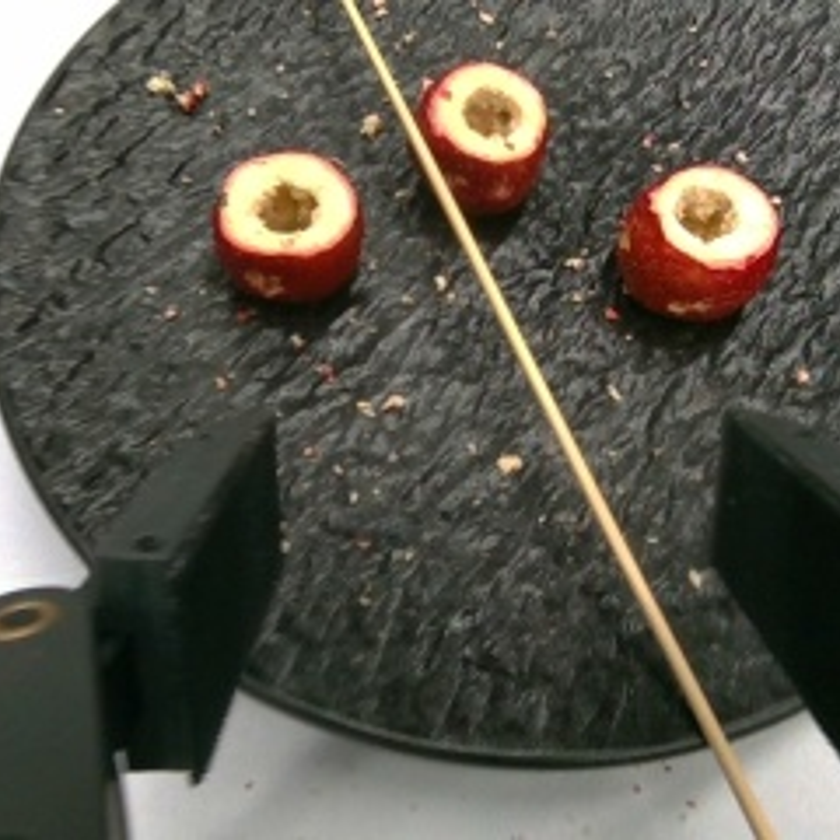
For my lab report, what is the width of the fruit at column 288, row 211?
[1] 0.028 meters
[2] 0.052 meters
[1]
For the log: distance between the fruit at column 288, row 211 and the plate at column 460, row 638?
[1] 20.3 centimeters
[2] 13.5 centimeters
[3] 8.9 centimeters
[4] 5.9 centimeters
[3]
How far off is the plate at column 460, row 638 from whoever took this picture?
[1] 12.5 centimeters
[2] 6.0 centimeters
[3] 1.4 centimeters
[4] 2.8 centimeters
[1]
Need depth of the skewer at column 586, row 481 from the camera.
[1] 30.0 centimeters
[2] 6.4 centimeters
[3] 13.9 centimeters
[3]
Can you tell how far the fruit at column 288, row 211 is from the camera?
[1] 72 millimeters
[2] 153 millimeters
[2]
